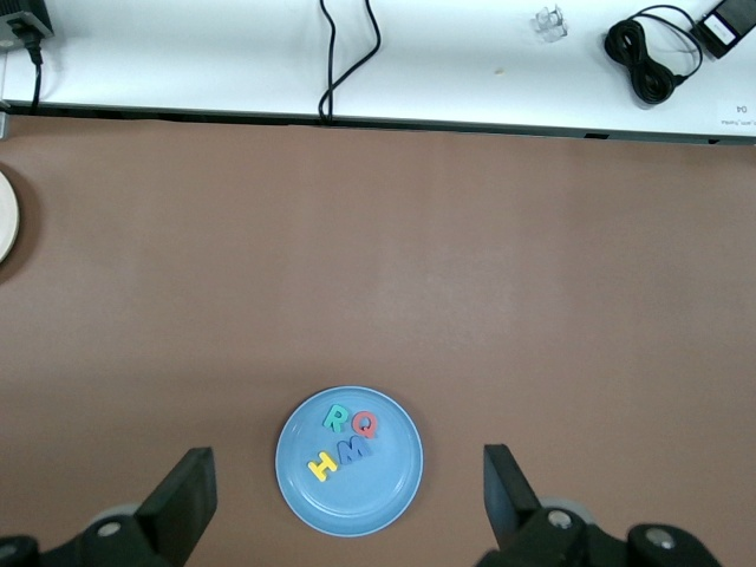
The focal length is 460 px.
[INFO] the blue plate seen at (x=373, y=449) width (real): 197 millimetres
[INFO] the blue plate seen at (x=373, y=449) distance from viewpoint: 631 millimetres
